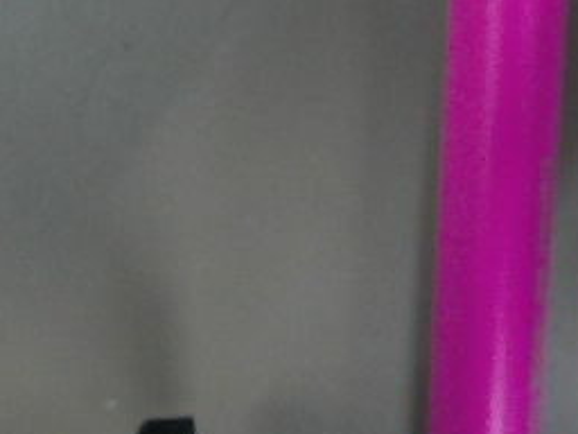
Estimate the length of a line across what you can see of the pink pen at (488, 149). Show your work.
Real size: about 1.5 cm
Edges: (444, 148), (557, 153)
Size in the image = sqrt((557 - 444)^2 + (153 - 148)^2) = 113 px
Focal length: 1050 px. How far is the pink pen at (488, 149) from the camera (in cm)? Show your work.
Distance from the camera = focal length * real size / size in the image = 1050 * 1.5 / 113 = 13.9 cm
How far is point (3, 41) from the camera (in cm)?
15.3
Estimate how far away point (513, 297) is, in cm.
14.1
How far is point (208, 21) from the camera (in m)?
0.150
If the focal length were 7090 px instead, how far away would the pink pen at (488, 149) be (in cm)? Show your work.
Distance from the camera = focal length * real size / size in the image = 7090 * 1.5 / 113 = 94.1 cm
